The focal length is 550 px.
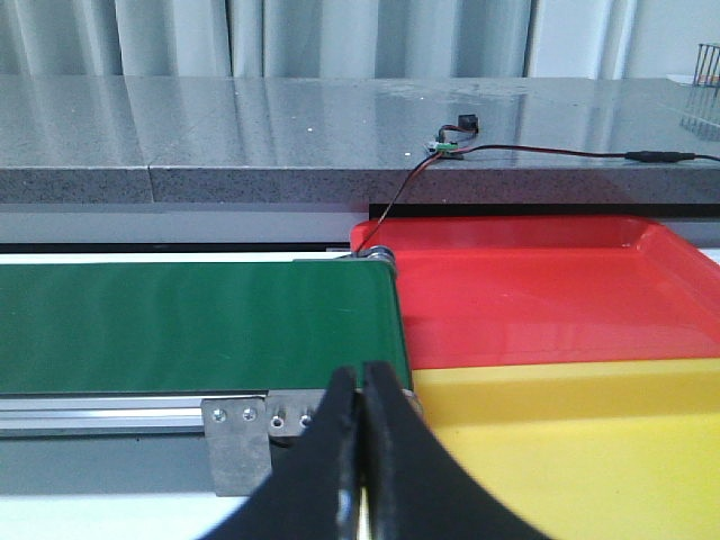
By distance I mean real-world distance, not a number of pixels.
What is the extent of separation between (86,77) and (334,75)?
0.488 metres

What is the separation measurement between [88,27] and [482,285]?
982mm

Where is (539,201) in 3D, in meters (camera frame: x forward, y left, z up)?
(0.571, -0.188, 0.057)

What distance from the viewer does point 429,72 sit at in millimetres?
1188

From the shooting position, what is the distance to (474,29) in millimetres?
1157

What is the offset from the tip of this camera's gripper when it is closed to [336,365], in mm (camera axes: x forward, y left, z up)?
(192, 14, -28)

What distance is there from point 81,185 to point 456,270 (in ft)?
1.260

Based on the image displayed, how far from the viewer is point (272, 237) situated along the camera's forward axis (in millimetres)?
606

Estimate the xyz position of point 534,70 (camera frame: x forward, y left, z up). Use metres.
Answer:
(1.162, -0.372, 0.389)

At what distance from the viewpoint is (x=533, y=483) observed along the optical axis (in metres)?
0.319

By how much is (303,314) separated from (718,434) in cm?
27.5

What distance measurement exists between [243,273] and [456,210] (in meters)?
0.277

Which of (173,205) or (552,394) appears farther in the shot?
(173,205)

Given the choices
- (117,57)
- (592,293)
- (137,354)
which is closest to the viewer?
(137,354)

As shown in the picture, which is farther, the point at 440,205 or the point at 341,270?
the point at 440,205

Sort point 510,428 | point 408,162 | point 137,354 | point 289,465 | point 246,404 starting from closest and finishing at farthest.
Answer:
point 289,465 < point 246,404 < point 137,354 < point 510,428 < point 408,162

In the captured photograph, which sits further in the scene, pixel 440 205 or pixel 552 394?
pixel 440 205

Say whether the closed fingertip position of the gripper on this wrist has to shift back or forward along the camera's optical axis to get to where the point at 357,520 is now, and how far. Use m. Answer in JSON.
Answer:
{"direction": "back", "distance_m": 0.049}

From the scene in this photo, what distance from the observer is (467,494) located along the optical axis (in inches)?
2.70

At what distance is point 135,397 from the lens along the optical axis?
0.287 metres

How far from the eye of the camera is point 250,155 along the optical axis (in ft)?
1.943

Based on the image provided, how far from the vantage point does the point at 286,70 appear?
1157 mm

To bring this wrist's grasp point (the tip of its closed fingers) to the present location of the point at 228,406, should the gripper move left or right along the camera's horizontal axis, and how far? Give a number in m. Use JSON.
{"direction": "left", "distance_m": 0.069}

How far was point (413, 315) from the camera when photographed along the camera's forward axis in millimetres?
481

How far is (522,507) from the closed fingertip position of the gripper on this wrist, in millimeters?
232

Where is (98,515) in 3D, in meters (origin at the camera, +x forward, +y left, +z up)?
(0.303, 0.140, -0.140)

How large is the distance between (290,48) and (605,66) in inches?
25.57
